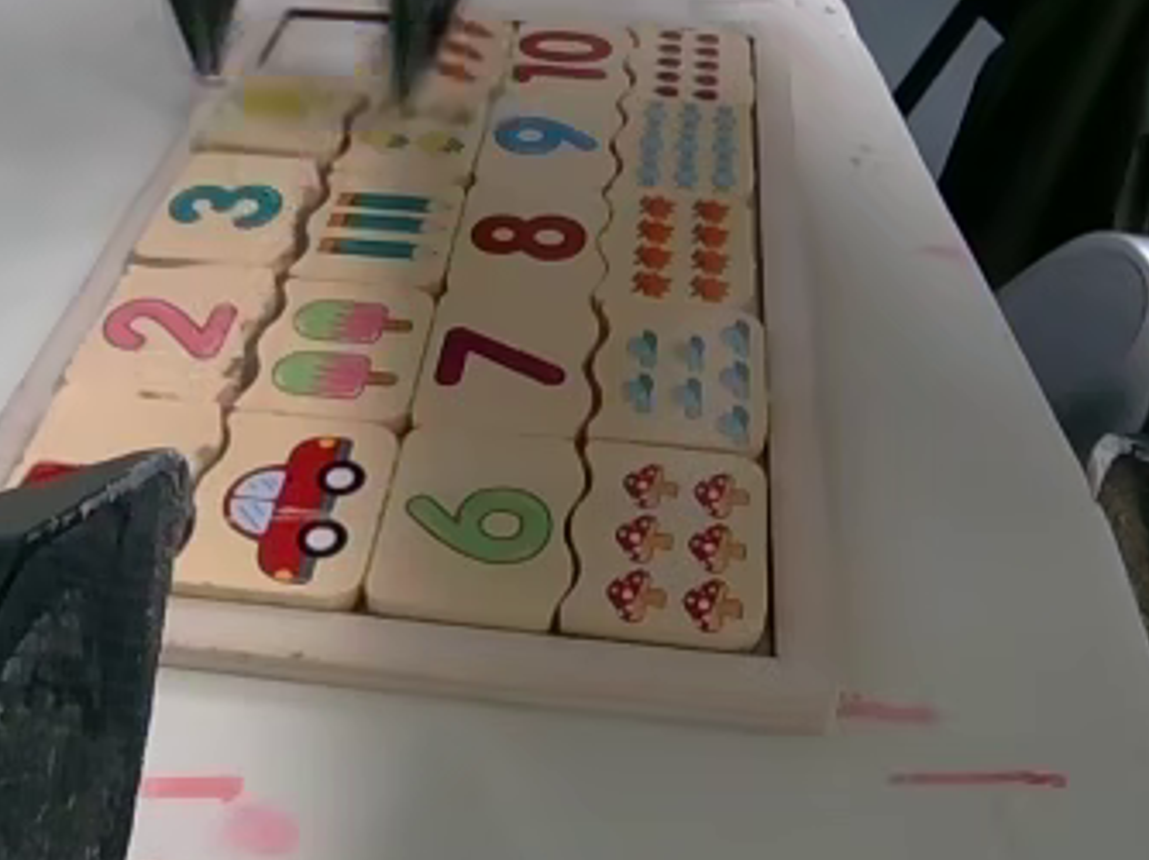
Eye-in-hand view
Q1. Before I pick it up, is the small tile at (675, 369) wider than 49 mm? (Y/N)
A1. N.

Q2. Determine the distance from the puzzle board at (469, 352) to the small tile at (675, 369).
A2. Roughly 34 mm.

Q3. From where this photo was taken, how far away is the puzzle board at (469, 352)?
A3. Roughly 226 mm.

